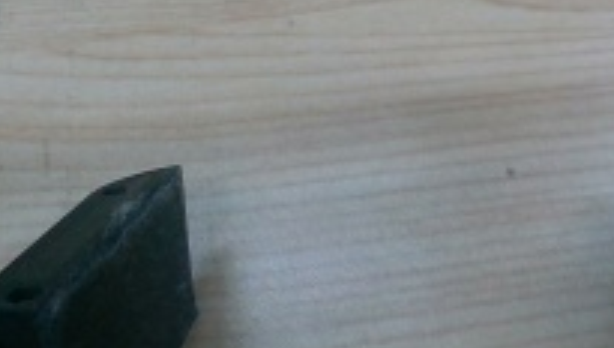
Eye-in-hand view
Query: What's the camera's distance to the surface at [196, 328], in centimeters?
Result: 10.3 centimeters
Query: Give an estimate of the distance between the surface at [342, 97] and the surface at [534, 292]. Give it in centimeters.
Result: 4.8 centimeters
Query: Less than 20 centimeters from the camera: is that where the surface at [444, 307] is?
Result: Yes
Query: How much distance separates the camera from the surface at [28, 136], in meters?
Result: 0.122 meters
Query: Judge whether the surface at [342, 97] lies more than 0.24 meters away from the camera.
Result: No
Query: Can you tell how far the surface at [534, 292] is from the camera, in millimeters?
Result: 99 millimeters
